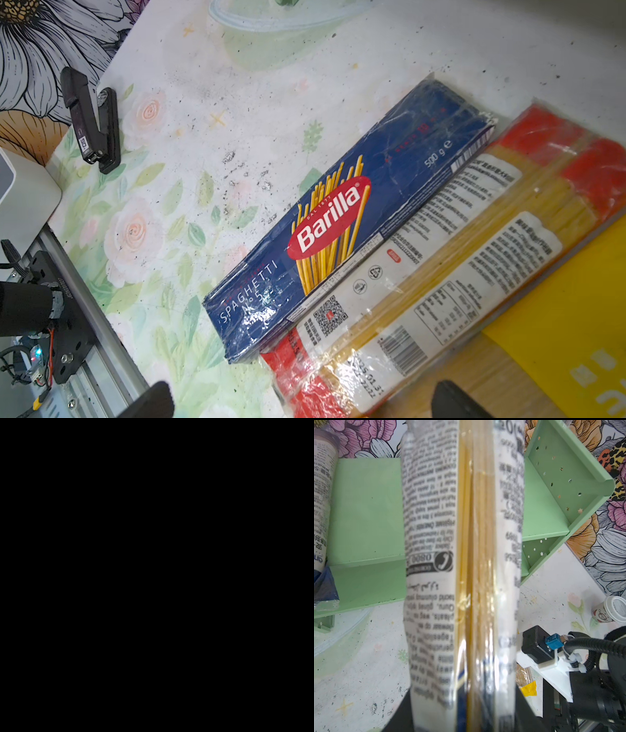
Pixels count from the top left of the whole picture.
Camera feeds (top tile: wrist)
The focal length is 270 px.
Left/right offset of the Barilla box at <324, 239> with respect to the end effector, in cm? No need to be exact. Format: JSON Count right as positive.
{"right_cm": 2}
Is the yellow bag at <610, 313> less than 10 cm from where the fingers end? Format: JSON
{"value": false}
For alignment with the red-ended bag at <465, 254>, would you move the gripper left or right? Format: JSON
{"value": "right"}
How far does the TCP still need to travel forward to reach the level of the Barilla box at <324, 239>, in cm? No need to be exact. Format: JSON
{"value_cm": 13}
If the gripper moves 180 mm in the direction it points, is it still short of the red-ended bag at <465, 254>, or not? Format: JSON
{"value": false}
